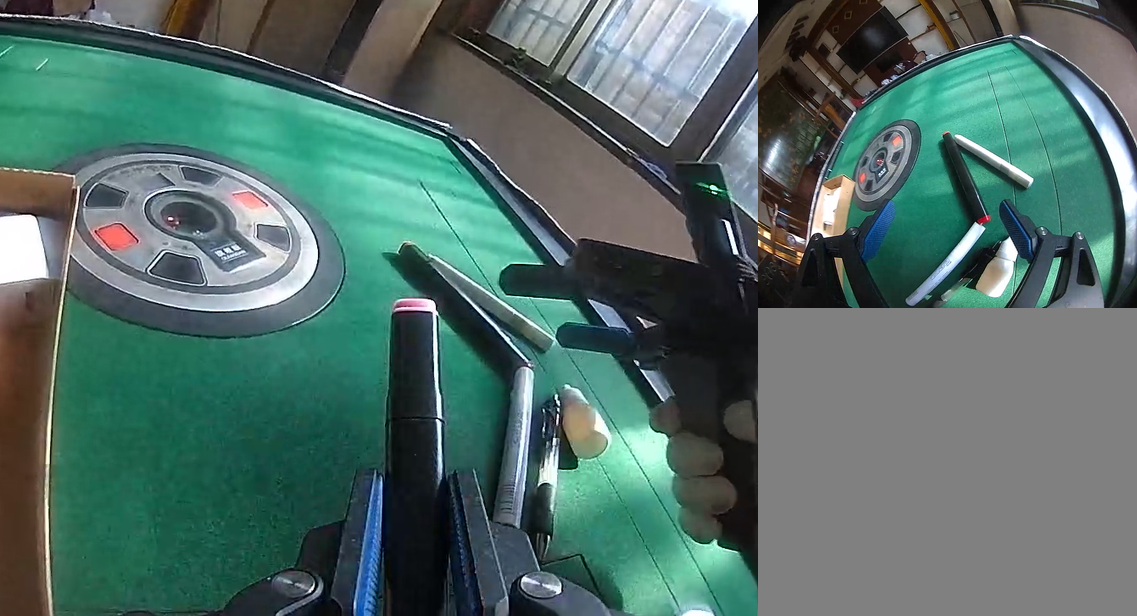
The camera is separated from the green felt table at (213, 441) by 22.3 cm.
The camera is separated from the white box at (3, 271) by 19.6 cm.
The camera is separated from the round grey dial panel at (195, 242) by 32.9 cm.
The camera is separated from point (338, 558) by 8.1 cm.
The camera is separated from point (346, 331) by 32.7 cm.
